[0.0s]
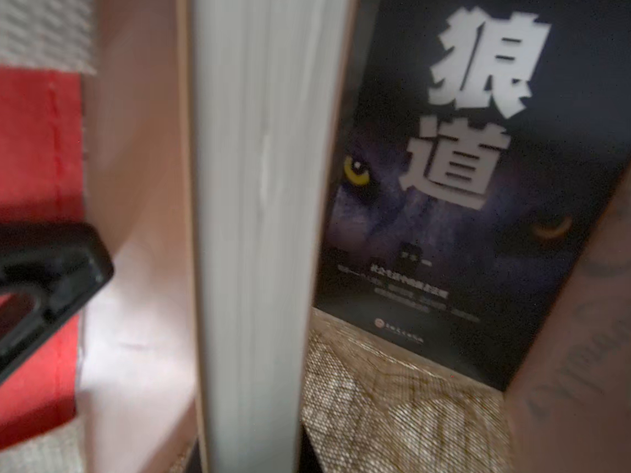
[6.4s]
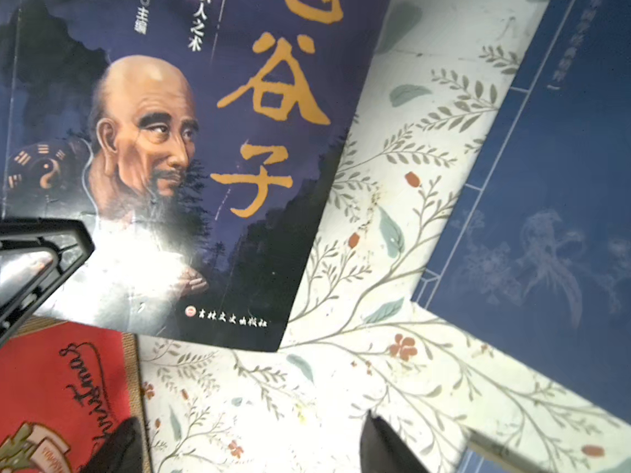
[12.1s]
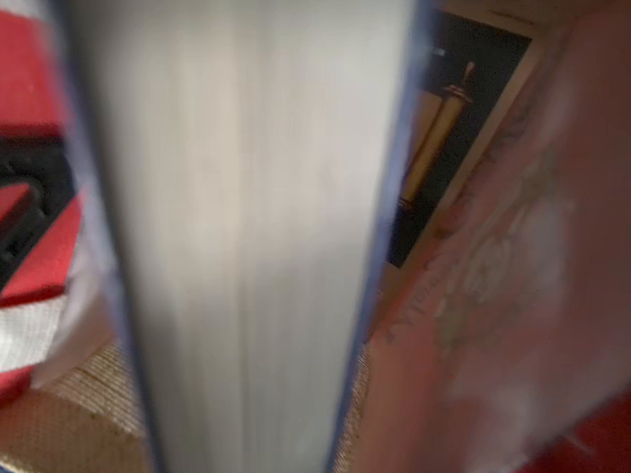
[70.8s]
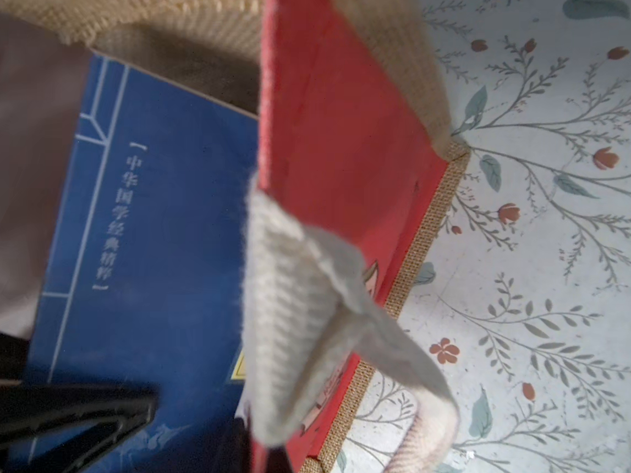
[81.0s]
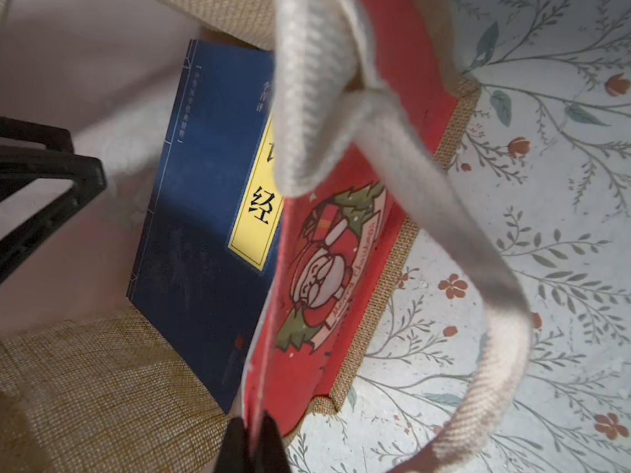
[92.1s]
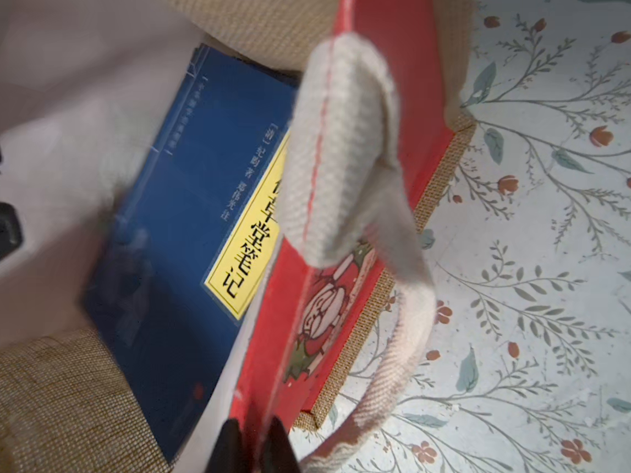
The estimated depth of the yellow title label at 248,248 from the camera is 173mm.
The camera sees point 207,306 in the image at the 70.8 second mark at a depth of 146mm.
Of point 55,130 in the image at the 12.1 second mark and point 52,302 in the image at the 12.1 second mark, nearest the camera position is point 55,130 in the image at the 12.1 second mark.
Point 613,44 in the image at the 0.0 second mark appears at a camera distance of 154mm.
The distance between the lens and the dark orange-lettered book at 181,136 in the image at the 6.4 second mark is 151mm.
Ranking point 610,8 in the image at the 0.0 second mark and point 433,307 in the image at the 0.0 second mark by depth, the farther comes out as point 433,307 in the image at the 0.0 second mark.
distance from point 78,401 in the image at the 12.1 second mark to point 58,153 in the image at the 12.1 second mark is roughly 95mm
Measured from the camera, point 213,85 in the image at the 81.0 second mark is 210mm away.
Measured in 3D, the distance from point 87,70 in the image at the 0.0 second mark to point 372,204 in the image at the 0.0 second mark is 167mm.
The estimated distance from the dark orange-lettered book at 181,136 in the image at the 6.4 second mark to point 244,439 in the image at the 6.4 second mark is 242mm.
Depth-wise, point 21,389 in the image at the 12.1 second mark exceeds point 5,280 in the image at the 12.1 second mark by 35mm.
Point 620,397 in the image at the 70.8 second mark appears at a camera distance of 239mm.
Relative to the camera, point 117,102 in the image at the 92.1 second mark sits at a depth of 190mm.
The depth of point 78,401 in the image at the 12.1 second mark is 135mm.
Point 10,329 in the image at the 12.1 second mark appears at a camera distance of 111mm.
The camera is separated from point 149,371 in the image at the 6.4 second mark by 336mm.
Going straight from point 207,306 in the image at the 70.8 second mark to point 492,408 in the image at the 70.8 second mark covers 208mm.
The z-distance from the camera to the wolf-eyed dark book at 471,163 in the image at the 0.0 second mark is 189mm.
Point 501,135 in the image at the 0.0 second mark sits 180mm from the camera.
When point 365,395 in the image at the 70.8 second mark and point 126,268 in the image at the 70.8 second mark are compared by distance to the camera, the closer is point 126,268 in the image at the 70.8 second mark.
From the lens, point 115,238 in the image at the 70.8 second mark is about 113mm away.
